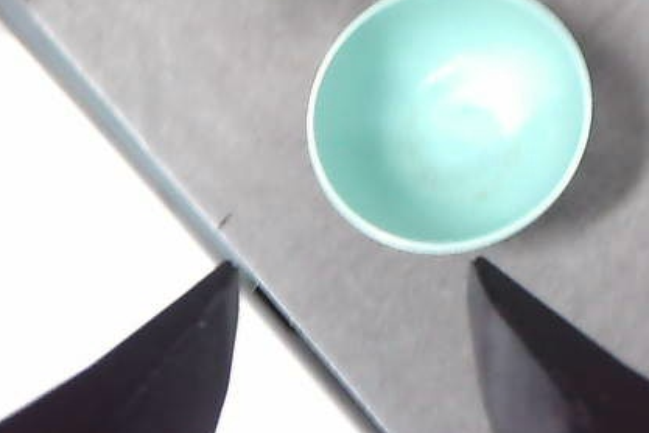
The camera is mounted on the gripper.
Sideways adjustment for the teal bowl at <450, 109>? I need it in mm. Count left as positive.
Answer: -50
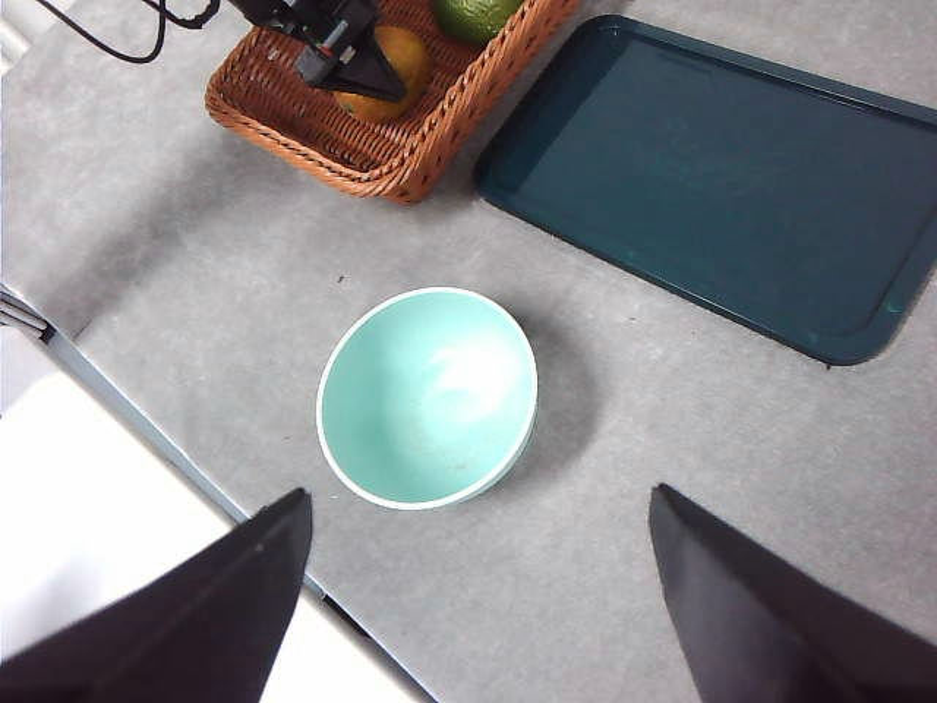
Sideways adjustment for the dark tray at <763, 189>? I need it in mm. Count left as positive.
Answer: -165
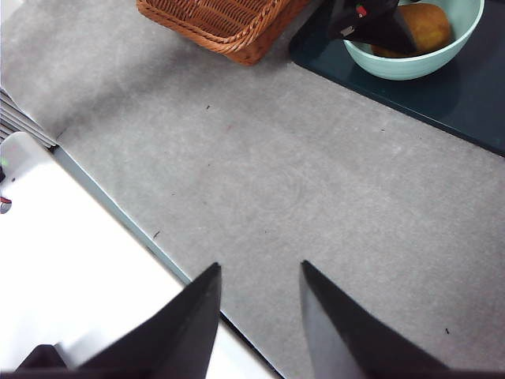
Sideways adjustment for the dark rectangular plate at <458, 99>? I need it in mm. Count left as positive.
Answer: -182
